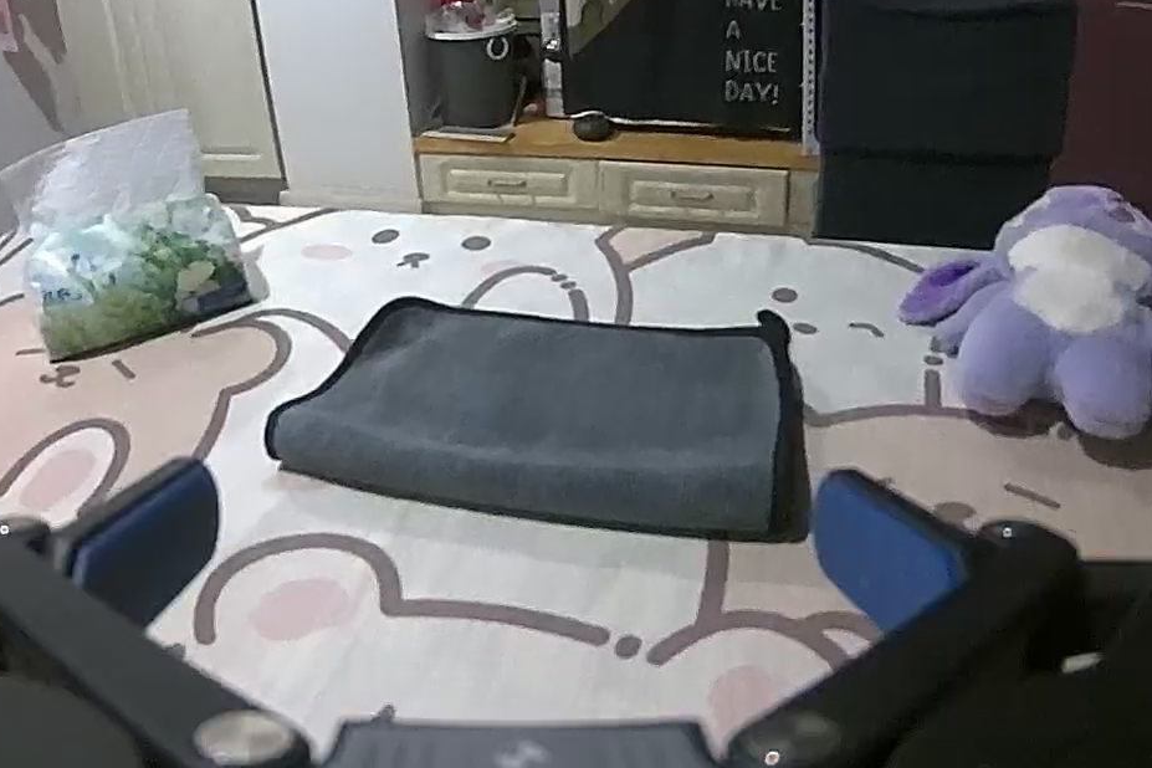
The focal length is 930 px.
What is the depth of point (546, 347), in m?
0.63
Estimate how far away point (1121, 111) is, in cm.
164.6
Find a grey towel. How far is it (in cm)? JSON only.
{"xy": [446, 405], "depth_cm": 57.7}
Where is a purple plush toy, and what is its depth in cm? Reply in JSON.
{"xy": [1061, 310], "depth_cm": 50.6}
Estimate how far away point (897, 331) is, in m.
0.62
